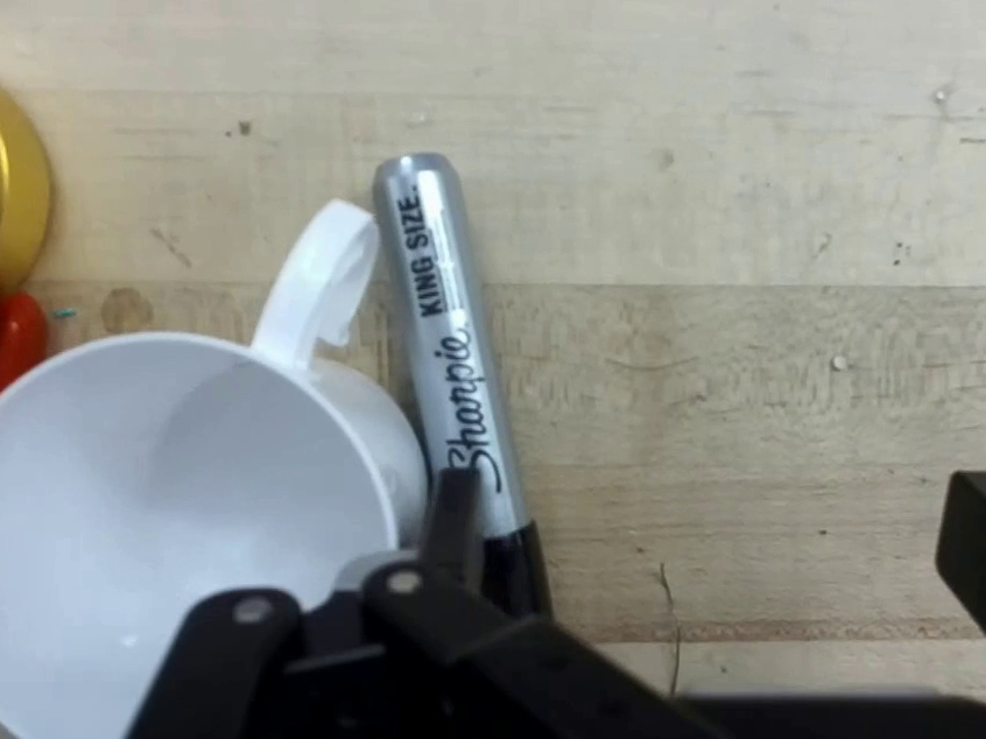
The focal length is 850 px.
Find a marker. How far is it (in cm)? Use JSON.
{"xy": [464, 359], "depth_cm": 19.6}
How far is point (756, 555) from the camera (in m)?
0.22
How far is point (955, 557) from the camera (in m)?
0.16
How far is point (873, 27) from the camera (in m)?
0.21
